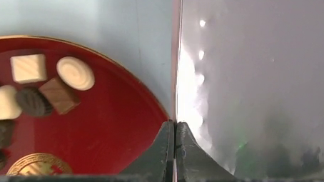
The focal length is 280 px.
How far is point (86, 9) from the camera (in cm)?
28.0
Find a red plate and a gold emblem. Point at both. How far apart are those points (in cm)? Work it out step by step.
Red plate: at (126, 128), depth ≈ 28.9 cm
Gold emblem: at (38, 167), depth ≈ 28.2 cm
Difference in the image plane ≈ 9.7 cm
Depth difference = 28.9 - 28.2 = 0.7 cm
Distance = √(difference in the image plane² + depth difference²) = √(9.7² + 0.7²) = 9.7 cm
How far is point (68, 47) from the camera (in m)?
0.260
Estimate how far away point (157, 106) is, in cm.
27.2
